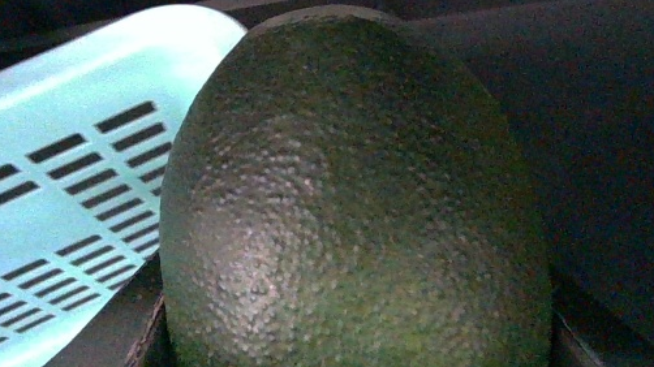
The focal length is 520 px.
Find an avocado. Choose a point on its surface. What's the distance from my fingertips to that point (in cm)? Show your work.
Where the fingertips would meet: pixel (341, 237), depth ≈ 10.0 cm
Avocado: pixel (355, 250), depth ≈ 5.8 cm
Forward = object depth − fingertip depth = 5.8 − 10.0 = -4.2 cm
Right of the fingertips ≈ -0.2 cm
Down from the fingertips ≈ -0.8 cm
Total distance = √(forward² + right² + down²) = √((-4.2)² + (-0.2)² + (-0.8)²) = 4.3 cm
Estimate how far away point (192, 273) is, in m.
0.06
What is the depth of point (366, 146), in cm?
6.1
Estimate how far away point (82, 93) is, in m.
0.20
